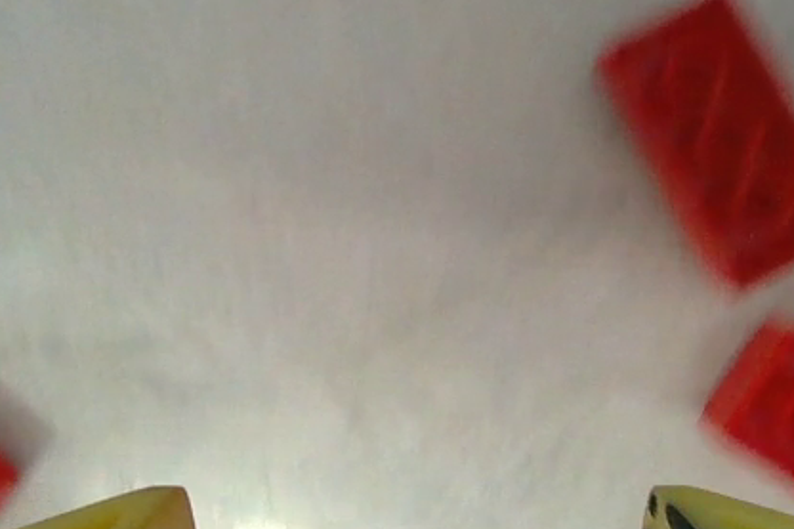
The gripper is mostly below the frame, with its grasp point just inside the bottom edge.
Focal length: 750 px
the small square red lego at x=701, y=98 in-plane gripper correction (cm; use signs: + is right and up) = [6.5, 2.7]
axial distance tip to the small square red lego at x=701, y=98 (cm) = 9.8
